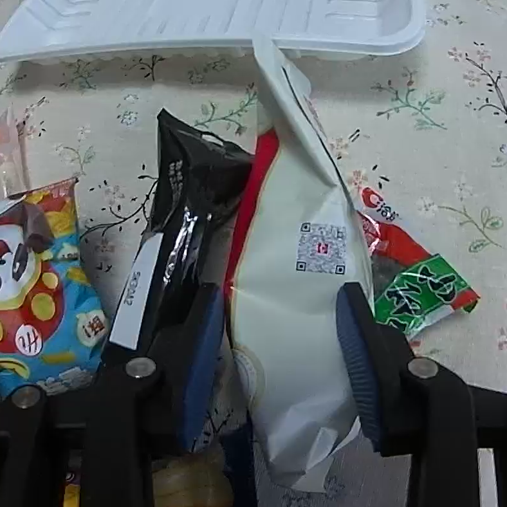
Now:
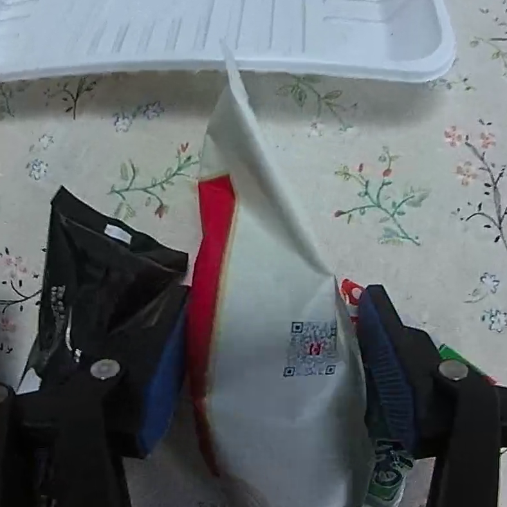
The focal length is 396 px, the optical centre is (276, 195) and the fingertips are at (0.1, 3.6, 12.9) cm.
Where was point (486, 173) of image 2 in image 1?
[486, 77]
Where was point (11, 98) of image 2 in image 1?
[89, 77]
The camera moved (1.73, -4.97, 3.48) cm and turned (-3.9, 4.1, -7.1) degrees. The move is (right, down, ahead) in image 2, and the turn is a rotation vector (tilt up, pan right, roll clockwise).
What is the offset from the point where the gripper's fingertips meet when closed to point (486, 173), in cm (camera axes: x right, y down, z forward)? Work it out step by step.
Match in image 1: (486, 77)
Lens distortion: too large to triangulate
Depth ≈ 14.1 cm
Right of the camera ≈ 8.3 cm
Down from the camera ≈ -0.9 cm
From the fingertips = (right, down, depth) − fingertips = (8.3, -0.9, 14.1) − (0.1, 3.6, 12.9) = (8.2, -4.5, 1.2) cm
If I closed now, would that point be between the fingertips? no
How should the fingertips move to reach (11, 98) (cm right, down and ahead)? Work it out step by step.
Match in image 1: (89, 77)
Lens distortion: large, but it has little effect on this depth
Without the rotation = (89, 77) rotated by (3.9, -4.1, 7.1) degrees = (67, 16)
Shift in y = 16 − 98 = -82 px
Pixels from centre = 16 − 195 = -179 px
Depth = (focal length × move down − pixels from centre × move ahead) / shift = (396 × (-4.97) − (-179) × 3.48) / (-82) = (-1968.12 − (-622.92)) / (-82) = -1345.2 / (-82) = 16.4 cm
Right of the camera ≈ -13.5 cm
Down from the camera ≈ -5.0 cm
From the fingertips = (right, down, depth) − fingertips = (-13.5, -5.0, 16.4) − (0.1, 3.6, 12.9) = (-13.6, -8.6, 3.5) cm
If I closed now, would that point be between the fingertips? no
